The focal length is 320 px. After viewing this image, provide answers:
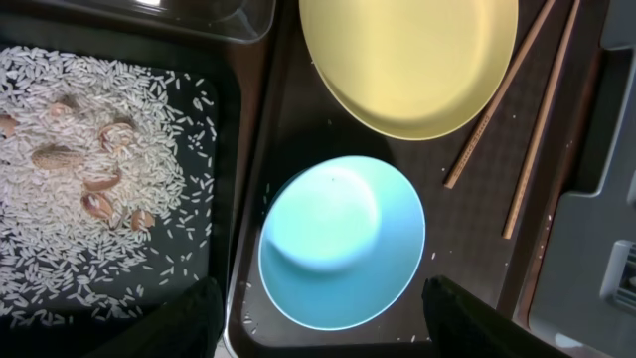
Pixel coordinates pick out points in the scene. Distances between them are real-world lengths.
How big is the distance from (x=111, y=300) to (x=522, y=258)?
0.375 meters

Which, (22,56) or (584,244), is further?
(584,244)

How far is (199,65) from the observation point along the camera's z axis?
0.201 metres

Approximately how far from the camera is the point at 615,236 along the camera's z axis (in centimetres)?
30.5

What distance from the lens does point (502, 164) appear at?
0.308 meters

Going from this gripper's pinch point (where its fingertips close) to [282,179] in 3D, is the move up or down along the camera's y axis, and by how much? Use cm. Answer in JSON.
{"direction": "up", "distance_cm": 3.4}

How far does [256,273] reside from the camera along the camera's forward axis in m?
0.241

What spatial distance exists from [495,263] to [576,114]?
0.174 meters

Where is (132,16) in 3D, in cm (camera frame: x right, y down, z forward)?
(-10.9, -9.5, 18.6)

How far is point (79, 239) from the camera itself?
0.642ft

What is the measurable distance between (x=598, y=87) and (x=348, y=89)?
0.287 metres

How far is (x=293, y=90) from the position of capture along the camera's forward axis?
8.93 inches

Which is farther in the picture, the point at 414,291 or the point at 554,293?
the point at 554,293

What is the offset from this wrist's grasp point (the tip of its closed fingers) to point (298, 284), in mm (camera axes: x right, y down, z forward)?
(-15, 44, 144)

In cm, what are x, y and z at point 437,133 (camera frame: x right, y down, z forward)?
(9.1, -3.6, 25.1)

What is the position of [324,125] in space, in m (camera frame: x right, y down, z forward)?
(0.003, -0.040, 0.239)

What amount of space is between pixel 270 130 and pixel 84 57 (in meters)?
0.114

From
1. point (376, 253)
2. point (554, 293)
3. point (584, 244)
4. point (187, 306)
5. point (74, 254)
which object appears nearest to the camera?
point (187, 306)

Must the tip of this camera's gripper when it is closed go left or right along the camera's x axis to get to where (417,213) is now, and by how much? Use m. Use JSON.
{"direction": "right", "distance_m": 0.070}

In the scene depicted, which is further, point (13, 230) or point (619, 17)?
point (619, 17)

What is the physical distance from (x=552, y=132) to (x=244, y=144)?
30.3 centimetres

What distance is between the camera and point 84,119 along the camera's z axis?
0.589ft

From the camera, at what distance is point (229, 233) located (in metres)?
0.225

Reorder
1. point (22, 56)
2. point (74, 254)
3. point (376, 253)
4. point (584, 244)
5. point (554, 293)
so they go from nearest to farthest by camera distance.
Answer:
point (22, 56)
point (74, 254)
point (376, 253)
point (584, 244)
point (554, 293)

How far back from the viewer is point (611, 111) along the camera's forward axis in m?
0.317

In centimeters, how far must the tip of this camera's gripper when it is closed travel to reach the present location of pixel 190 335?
3.6

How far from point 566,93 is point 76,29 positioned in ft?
1.335
